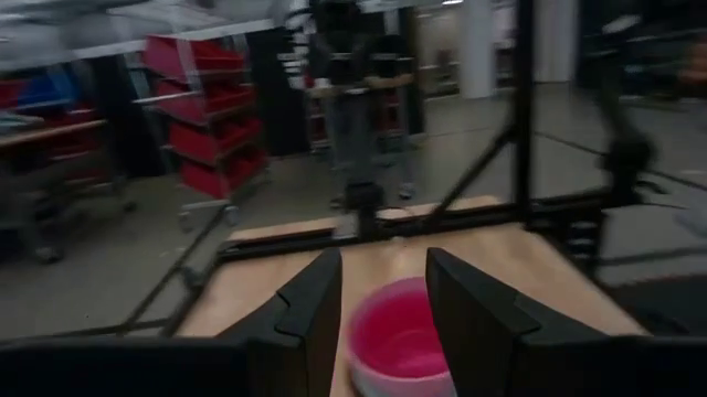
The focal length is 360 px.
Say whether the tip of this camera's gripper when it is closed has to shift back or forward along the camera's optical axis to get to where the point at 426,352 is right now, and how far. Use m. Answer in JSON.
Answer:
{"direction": "forward", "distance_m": 0.284}

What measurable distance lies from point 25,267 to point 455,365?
3678mm

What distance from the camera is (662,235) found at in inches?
77.10

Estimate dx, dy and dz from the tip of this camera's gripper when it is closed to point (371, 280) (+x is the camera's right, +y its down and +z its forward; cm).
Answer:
(2.0, 13.1, 57.7)

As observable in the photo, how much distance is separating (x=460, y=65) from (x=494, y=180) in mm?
3113

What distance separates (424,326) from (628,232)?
220.6cm

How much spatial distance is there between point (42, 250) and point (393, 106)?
10.405 feet

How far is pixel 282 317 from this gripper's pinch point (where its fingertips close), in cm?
5.1

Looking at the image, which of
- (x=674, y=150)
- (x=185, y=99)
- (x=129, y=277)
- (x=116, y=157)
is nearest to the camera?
(x=129, y=277)

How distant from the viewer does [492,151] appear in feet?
2.58

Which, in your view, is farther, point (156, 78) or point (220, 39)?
point (220, 39)

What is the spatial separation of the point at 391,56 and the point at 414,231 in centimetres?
41.9

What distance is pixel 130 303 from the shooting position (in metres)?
2.05

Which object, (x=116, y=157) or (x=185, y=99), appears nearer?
(x=185, y=99)

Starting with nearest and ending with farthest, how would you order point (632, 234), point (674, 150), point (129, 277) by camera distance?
point (632, 234) < point (129, 277) < point (674, 150)

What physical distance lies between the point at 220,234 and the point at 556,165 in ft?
8.98

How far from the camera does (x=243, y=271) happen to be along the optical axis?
0.79 meters

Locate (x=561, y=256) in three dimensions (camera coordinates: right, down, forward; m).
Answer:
(0.386, 0.102, 0.667)

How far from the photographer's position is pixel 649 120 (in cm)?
379.2

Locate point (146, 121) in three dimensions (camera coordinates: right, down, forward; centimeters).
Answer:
(-223.9, -86.1, 379.2)

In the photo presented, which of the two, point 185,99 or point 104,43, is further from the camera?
point 104,43

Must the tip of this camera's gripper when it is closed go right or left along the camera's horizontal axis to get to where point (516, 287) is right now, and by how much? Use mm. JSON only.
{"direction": "right", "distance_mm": 263}

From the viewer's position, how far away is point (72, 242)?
9.976 ft

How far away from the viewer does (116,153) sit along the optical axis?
3875 millimetres

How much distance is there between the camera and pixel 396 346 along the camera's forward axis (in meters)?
0.40

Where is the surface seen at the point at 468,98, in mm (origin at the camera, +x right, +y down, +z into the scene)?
(1758, -1617, 5556)

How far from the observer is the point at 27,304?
2.20 m
